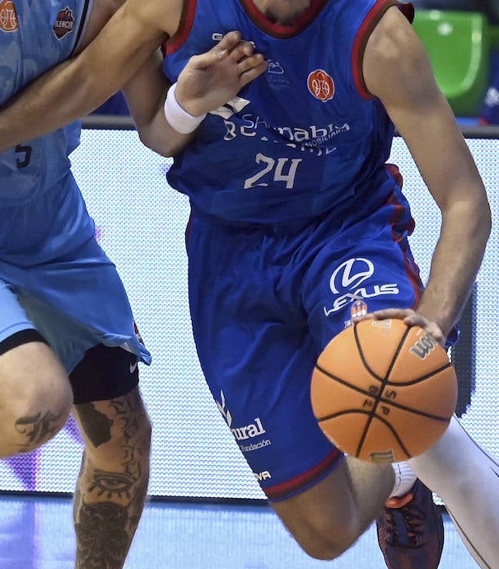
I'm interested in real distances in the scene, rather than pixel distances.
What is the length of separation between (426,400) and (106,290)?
1.61 m

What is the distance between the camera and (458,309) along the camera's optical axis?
7.21 m

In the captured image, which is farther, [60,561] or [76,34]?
[60,561]

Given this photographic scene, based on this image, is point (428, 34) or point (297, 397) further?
point (428, 34)

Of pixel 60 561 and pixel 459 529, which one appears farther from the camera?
pixel 60 561

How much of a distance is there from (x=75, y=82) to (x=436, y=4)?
27.3 feet

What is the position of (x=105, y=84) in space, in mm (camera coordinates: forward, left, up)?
(7912, 318, 442)

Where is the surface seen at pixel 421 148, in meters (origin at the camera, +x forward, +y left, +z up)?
(7.35, -0.35, 0.28)

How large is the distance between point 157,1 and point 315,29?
0.37 metres

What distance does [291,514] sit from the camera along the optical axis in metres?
8.12

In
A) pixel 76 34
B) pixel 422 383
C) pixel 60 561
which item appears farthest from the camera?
pixel 60 561

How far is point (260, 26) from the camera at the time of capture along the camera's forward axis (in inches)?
306

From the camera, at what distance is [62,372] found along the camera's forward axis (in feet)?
25.4

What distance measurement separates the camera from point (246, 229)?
8.33 m

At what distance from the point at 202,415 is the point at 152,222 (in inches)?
27.2

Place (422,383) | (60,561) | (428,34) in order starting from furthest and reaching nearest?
(428,34), (60,561), (422,383)

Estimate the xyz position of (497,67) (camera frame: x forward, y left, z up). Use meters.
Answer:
(14.00, -0.97, 0.85)

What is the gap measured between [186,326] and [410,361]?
5.49m

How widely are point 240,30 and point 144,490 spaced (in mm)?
1393

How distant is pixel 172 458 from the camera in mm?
12541

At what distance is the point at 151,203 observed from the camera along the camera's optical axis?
40.8 ft

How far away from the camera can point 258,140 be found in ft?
26.0

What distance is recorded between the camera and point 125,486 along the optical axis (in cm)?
860
